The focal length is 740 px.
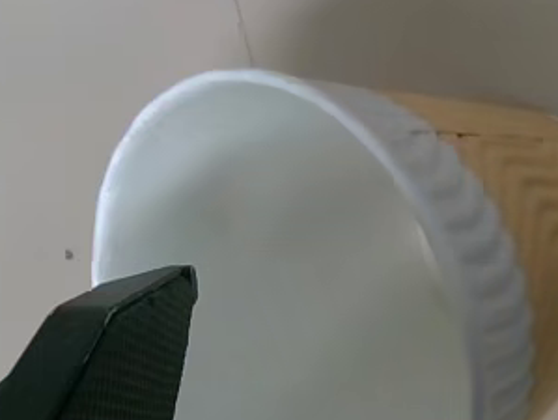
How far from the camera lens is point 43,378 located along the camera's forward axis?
69 millimetres

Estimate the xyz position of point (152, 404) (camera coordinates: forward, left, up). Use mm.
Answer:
(85, 14, -22)

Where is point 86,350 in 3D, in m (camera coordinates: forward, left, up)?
(0.071, 0.018, -0.013)

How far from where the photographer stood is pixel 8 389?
67mm

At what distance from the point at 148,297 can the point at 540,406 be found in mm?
68

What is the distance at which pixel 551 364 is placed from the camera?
11.5 centimetres

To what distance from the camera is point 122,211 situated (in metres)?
0.128

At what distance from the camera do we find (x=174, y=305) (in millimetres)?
96

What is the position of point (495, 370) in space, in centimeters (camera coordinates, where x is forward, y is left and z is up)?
(9.5, -2.9, -2.1)

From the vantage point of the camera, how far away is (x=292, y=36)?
0.723ft

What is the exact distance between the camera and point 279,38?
0.735 feet

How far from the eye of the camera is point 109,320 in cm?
7.6

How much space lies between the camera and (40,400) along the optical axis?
0.216 ft
